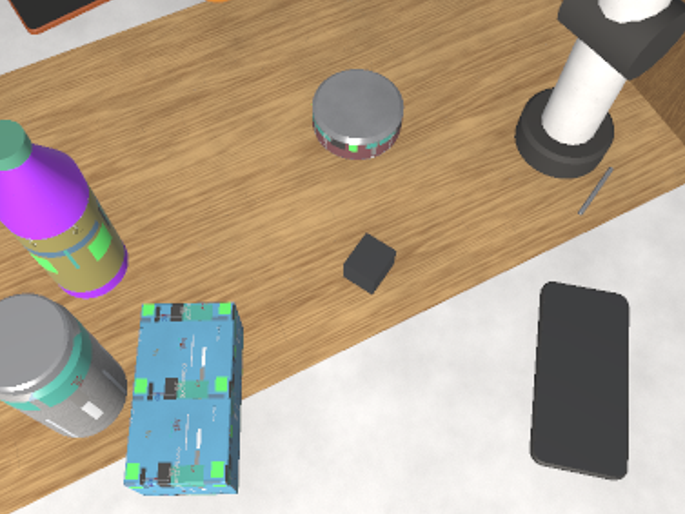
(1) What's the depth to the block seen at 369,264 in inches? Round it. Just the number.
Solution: 24
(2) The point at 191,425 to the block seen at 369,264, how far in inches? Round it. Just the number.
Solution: 8
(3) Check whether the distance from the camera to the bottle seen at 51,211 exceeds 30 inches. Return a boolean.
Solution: false
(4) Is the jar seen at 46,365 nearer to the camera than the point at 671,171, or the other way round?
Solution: jar seen at 46,365
